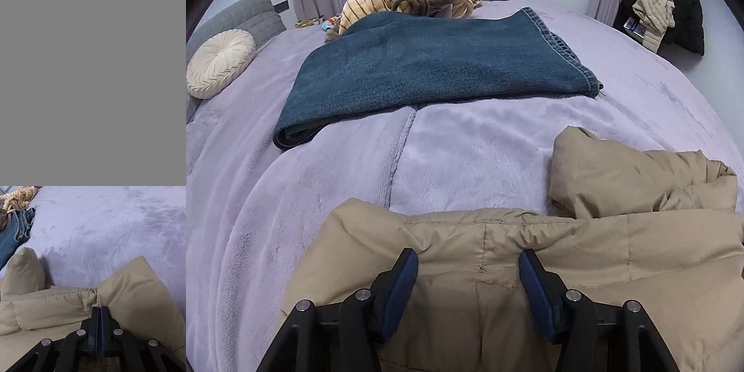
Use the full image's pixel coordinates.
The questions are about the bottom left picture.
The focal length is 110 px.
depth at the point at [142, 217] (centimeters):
15.1
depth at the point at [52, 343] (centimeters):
6.4
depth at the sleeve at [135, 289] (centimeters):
10.2
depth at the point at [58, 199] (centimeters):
32.8
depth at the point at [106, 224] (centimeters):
17.0
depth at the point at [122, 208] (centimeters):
17.7
